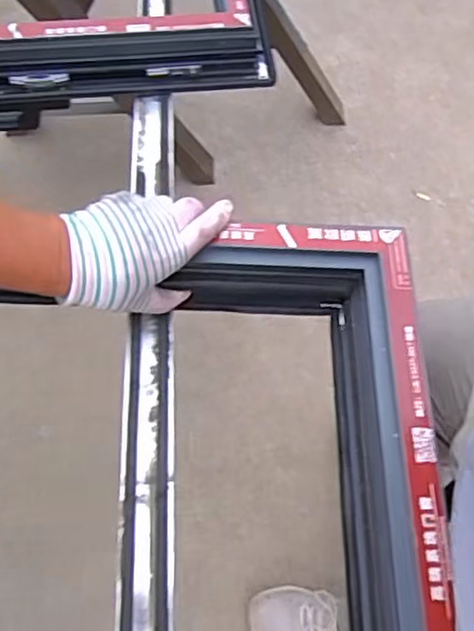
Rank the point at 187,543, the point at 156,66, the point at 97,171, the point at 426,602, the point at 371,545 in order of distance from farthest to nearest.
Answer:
1. the point at 97,171
2. the point at 187,543
3. the point at 156,66
4. the point at 371,545
5. the point at 426,602

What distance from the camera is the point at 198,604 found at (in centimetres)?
126.2

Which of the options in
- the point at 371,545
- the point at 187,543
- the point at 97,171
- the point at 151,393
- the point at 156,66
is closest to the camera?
the point at 371,545

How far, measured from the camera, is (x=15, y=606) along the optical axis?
48.38 inches

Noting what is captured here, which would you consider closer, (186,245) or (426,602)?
(426,602)

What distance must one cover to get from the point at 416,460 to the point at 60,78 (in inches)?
21.29

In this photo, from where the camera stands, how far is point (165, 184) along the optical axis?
0.71 metres

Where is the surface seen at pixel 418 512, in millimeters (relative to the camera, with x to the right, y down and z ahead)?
(133, 140, 524)

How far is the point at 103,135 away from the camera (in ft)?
5.15

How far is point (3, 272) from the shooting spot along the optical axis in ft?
1.65

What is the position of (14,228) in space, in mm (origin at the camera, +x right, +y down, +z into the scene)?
(-170, -67, 492)

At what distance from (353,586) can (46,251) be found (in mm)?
357

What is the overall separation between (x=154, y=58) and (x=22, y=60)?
0.485ft

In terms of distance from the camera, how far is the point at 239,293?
0.63 m

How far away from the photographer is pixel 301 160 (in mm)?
1602

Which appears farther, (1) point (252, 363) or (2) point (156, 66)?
(1) point (252, 363)

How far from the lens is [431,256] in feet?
5.06

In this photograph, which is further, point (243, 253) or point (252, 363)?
point (252, 363)

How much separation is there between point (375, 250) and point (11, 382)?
995 mm

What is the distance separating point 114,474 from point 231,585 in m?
0.29

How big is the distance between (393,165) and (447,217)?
188mm

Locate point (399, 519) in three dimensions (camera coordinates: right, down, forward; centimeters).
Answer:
(12.1, 14.7, 53.1)

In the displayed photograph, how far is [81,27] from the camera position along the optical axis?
2.243 ft
